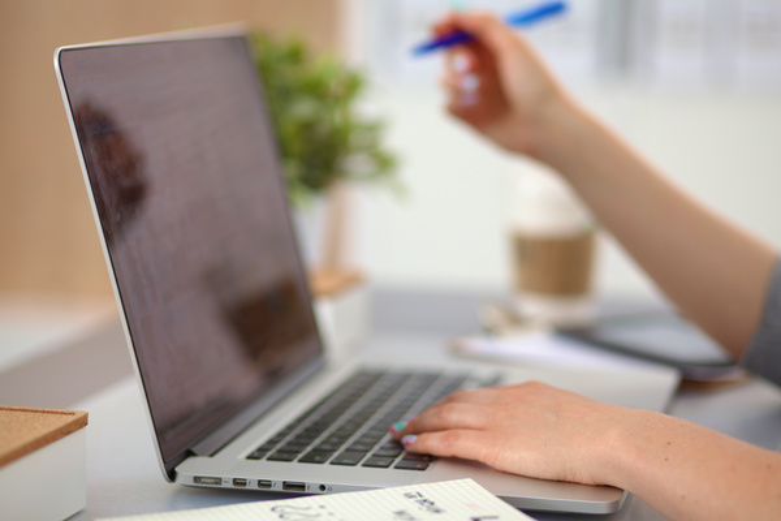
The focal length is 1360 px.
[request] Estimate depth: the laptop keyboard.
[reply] Roughly 83.7 cm from the viewpoint.
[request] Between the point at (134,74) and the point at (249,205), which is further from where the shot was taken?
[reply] The point at (249,205) lies farther out.
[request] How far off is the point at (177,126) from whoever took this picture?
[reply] About 85.6 cm.
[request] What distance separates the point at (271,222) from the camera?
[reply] The camera is 96.7 cm from the point at (271,222).
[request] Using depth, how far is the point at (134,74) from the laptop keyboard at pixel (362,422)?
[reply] About 25.2 cm apart.
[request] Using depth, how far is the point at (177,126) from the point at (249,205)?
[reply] Straight line: 10.0 cm.
